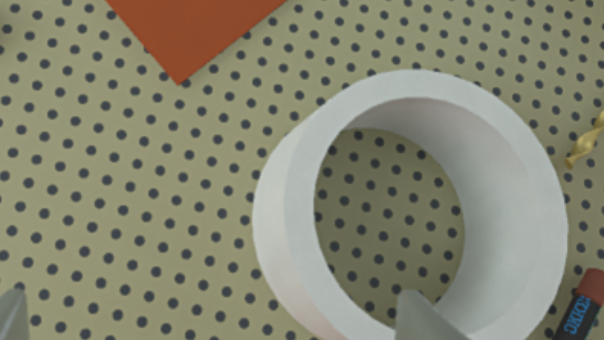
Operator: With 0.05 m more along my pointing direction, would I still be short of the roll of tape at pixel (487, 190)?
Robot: yes
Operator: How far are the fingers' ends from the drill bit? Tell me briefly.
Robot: 0.212 m, roughly.
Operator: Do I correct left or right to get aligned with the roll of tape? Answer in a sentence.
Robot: It's right for the roll of tape.
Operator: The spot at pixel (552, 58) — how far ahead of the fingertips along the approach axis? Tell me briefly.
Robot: Something like 0.151 m.
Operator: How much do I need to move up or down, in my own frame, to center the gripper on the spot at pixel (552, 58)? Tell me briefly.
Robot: Roughly 0.031 m up.
